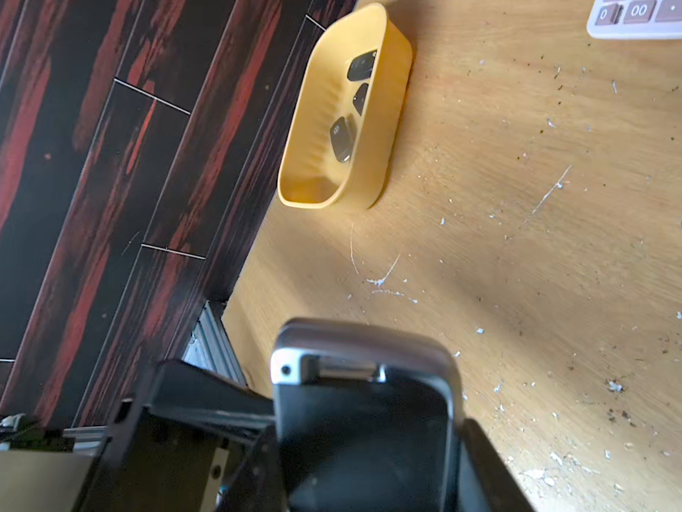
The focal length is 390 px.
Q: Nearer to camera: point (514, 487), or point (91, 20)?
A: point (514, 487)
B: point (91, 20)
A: A
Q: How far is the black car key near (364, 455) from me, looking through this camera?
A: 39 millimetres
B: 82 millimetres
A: B
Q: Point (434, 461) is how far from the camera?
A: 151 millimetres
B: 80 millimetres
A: B
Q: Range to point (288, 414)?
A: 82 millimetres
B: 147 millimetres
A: A
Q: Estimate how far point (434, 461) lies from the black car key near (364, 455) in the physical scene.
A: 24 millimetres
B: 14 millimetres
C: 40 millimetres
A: B
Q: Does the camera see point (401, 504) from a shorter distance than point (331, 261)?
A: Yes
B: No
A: A
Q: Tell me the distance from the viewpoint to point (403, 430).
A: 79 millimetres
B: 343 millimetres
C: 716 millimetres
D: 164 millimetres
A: A
